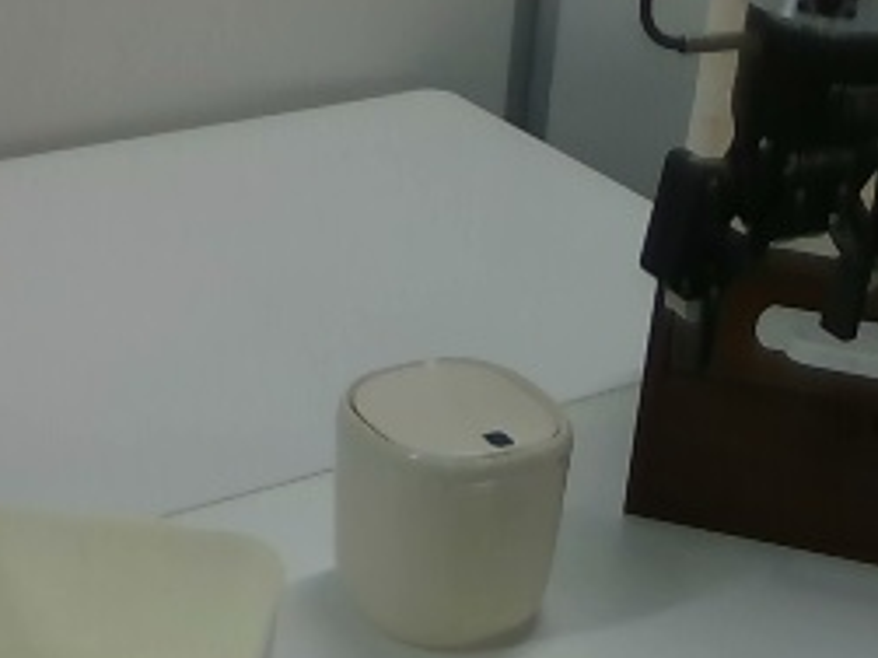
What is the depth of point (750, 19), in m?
0.953
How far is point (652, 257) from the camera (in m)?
0.985
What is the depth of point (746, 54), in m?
0.953
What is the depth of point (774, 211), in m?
0.975
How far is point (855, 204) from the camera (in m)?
0.998
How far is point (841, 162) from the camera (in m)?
0.988
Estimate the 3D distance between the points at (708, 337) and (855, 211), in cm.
9.0
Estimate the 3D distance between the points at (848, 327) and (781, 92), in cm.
15.1
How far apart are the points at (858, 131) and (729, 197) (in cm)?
7.4
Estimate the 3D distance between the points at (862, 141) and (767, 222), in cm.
5.6
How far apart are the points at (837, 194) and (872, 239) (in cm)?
4.7
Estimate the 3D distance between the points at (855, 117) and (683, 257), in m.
0.097
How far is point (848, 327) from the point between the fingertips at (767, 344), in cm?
4.4
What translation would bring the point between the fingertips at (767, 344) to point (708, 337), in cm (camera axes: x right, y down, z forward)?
-3.3, 0.2, -3.8
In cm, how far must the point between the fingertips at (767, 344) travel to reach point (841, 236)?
6.3
